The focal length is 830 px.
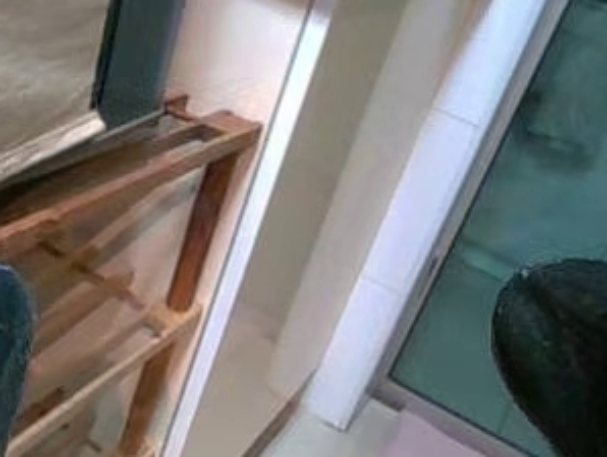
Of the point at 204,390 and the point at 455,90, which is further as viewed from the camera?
the point at 455,90

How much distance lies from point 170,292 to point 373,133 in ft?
1.026

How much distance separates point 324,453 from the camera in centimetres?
123.4

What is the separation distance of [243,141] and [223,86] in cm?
5.6

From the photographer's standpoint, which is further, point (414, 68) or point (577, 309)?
point (414, 68)

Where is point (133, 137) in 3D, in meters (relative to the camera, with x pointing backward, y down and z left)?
(-0.546, -0.062, 0.115)

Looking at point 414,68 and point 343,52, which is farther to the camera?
point 414,68

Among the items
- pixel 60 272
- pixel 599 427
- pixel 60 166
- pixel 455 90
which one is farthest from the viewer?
pixel 455 90

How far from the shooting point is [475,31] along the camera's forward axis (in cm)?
107.2

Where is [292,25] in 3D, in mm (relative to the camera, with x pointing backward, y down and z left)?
(-646, -159, 10)

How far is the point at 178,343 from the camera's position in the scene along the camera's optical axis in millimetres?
763

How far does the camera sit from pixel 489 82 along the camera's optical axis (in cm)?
108.6

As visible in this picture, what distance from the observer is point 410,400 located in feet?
4.585

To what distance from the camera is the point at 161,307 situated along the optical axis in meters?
0.739

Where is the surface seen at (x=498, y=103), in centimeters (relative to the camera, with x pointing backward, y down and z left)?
(-109.3, -16.2, -24.7)

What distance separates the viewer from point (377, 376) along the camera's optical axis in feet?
4.327

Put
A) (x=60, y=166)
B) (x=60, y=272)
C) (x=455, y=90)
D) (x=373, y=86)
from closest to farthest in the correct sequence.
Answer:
(x=60, y=166), (x=60, y=272), (x=373, y=86), (x=455, y=90)

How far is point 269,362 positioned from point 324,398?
326mm

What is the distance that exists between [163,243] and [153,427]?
207 mm

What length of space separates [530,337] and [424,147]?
1.044 meters

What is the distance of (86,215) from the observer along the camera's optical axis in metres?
0.474

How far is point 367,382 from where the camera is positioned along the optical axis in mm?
1260

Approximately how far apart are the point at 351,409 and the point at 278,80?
733mm
